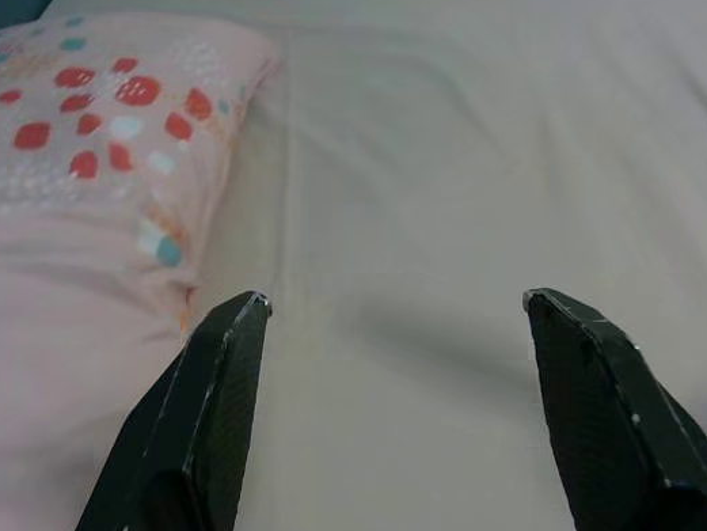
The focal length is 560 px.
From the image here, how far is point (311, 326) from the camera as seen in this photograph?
0.448 meters

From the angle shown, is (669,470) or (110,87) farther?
(110,87)

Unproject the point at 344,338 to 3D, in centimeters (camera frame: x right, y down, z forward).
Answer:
(-0.7, 5.7, 43.8)

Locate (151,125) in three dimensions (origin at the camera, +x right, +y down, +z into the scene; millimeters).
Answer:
(-165, -115, 456)

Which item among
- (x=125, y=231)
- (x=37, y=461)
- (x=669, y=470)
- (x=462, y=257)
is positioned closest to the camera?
(x=669, y=470)

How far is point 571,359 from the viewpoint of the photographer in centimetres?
9.0

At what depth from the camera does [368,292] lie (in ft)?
1.506

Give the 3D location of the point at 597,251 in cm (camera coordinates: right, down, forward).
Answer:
(20.0, -1.1, 45.1)

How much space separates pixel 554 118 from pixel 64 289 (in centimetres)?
45.5

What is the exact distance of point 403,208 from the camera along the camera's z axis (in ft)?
1.656

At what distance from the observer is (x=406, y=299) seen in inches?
17.73

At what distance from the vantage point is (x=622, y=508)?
0.237 ft

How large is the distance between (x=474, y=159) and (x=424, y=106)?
0.310 ft

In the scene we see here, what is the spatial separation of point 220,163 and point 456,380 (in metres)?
0.279

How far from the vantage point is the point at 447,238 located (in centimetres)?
48.0

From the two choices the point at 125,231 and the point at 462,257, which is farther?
the point at 462,257

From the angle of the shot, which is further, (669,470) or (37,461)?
(37,461)

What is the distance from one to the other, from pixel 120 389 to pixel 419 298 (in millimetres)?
228

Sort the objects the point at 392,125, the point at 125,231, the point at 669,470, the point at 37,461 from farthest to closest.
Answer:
1. the point at 392,125
2. the point at 125,231
3. the point at 37,461
4. the point at 669,470

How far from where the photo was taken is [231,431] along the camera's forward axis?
0.276 feet

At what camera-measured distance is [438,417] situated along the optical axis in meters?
0.392

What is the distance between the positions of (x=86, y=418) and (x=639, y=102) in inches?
21.70

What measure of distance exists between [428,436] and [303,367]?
0.107 meters
